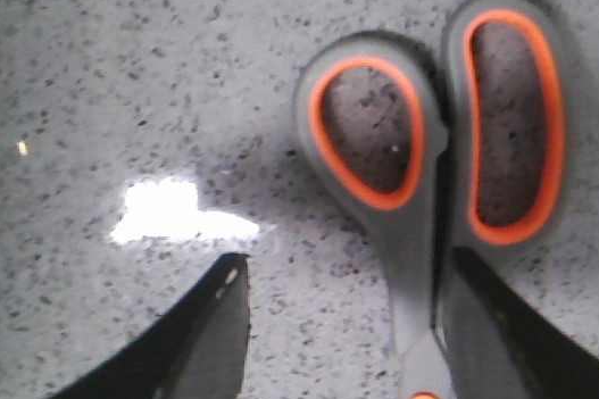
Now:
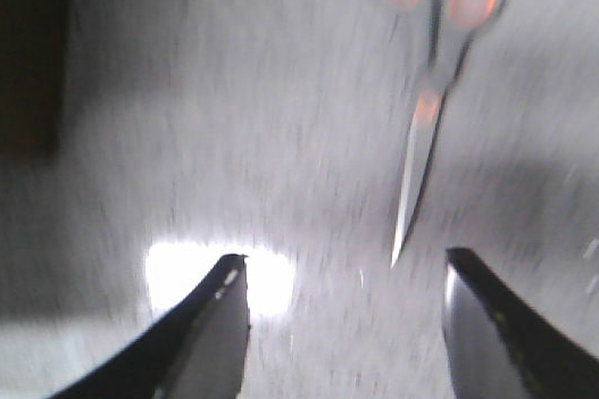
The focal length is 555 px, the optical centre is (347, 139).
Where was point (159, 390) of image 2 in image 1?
on the gripper
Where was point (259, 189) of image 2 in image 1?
out of view
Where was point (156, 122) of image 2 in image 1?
out of view
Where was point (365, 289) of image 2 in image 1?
out of view
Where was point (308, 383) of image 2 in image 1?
out of view
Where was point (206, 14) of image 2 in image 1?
[5, 216]
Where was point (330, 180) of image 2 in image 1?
out of view
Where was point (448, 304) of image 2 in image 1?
on the gripper
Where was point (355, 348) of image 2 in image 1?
out of view
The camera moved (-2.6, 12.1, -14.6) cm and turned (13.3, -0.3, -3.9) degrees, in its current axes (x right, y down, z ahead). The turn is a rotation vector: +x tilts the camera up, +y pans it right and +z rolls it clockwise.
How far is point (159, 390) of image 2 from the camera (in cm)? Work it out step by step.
In image 1: it moves with the camera, so can't triangulate
Depth ≈ 6.8 cm
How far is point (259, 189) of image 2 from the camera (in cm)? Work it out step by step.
In image 1: out of view, so can't triangulate
Depth ≈ 29.2 cm
